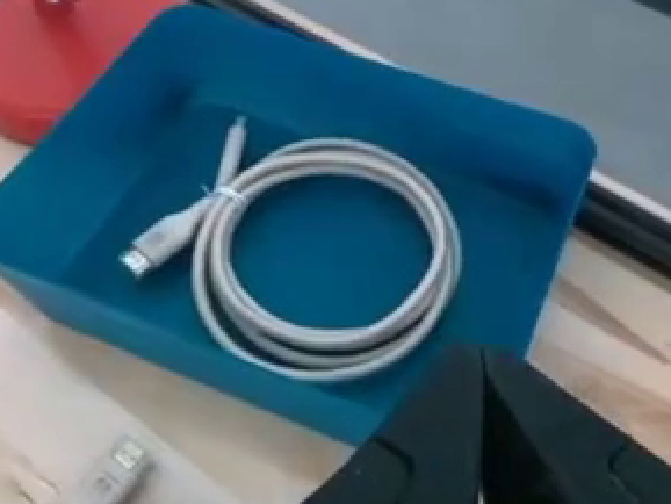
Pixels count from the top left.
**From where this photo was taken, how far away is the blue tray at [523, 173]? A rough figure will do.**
~414 millimetres

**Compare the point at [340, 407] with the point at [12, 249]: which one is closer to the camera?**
The point at [340, 407]

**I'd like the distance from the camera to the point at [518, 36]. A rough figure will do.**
~1829 millimetres

